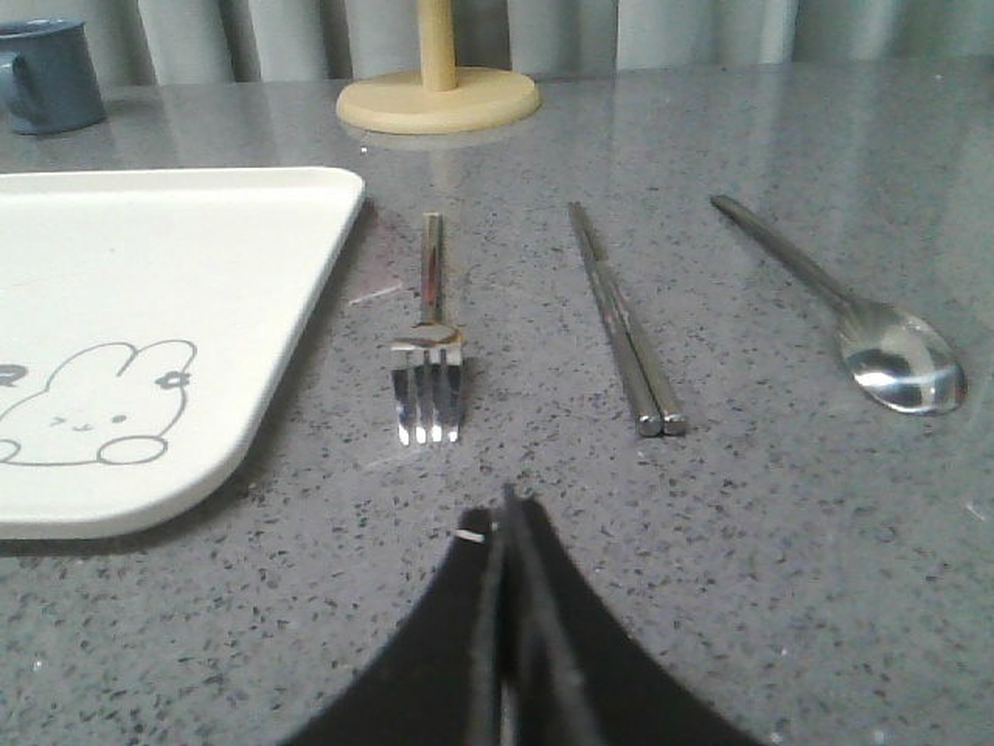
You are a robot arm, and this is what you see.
Compute the depth of the spoon at pixel (895, 356) in camera coordinates. In mm, please. Reply in plain English. Roughly 253 millimetres.
For alignment with the spoon at pixel (895, 356), would you move the gripper left or right? Reply in plain English. Right, as far as I can tell.
Is the tray at pixel (160, 291) inside 370 millimetres of the manipulator's finger tips? (Y/N) Y
